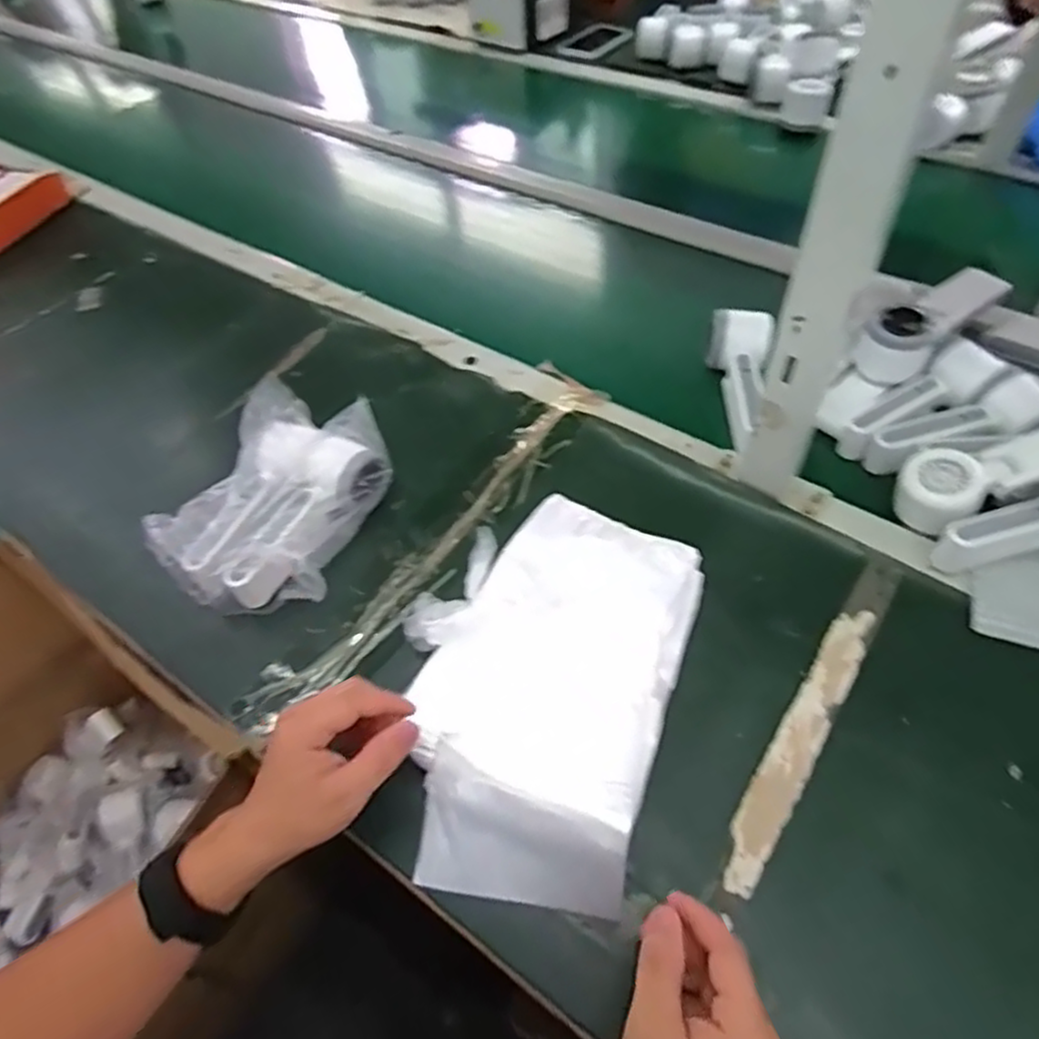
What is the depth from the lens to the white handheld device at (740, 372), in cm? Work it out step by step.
Edge pixels: (758, 311), (735, 451)
Actual size across the line of sight ≈ 13.8 cm
Size in the image = √((758 − 735)² + (451 − 311)²) = 142 px
Focal length ≈ 700 px
Distance = focal length × actual size ÷ size in the image = 700 × 13.8 ÷ 142 = 68.0 cm
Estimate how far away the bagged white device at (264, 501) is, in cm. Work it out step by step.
Edge pixels: (367, 399), (196, 602)
Actual size across the line of sight ≈ 22.6 cm
Size in the image = √((367 − 196)² + (602 − 399)²) = 265 px
Distance = focal length × actual size ÷ size in the image = 700 × 22.6 ÷ 265 = 59.7 cm
